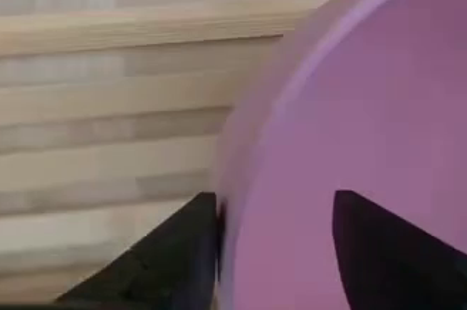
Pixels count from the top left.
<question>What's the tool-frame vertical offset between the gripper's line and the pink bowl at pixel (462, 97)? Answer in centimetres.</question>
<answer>1.3 centimeters up.</answer>
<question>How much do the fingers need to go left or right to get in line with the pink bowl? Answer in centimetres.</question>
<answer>Roughly 6.9 centimeters right for the pink bowl.</answer>
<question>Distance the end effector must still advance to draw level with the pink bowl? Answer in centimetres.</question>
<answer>Still 5.3 centimeters.</answer>
